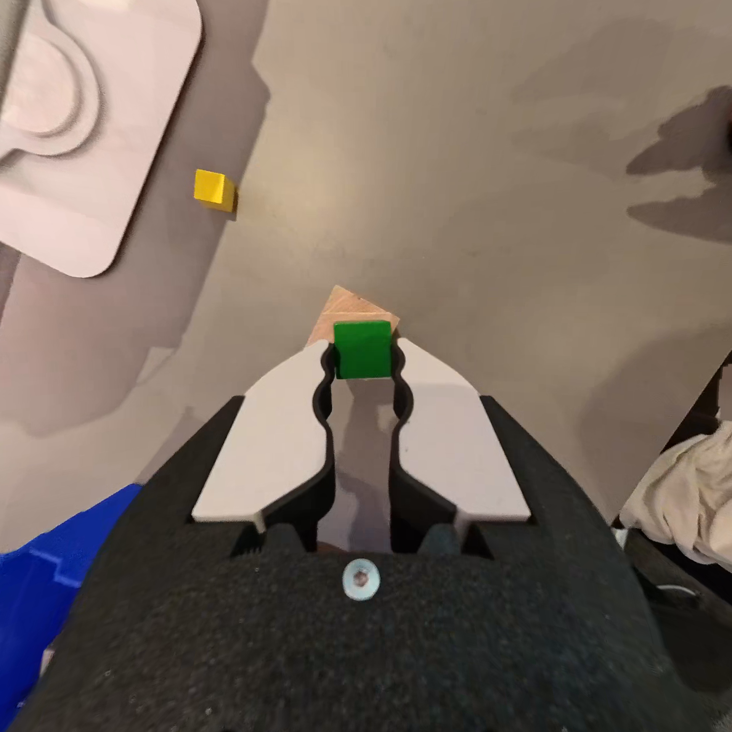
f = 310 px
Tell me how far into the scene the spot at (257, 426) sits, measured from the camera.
8.3 cm
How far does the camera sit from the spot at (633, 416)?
28.4 cm
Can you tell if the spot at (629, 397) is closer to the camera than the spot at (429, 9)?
no
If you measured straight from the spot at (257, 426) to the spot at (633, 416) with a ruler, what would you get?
34.3 cm
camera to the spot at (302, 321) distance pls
26.2 cm
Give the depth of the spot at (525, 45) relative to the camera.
22.9 cm
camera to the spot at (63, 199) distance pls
23.6 cm
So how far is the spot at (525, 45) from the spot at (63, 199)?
36.8 cm
